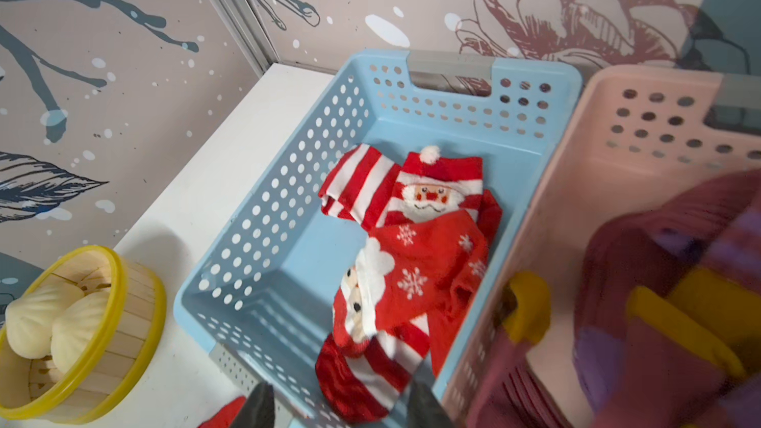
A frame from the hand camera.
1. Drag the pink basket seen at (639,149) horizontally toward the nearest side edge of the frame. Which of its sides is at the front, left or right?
right
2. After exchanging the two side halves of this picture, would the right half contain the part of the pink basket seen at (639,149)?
no
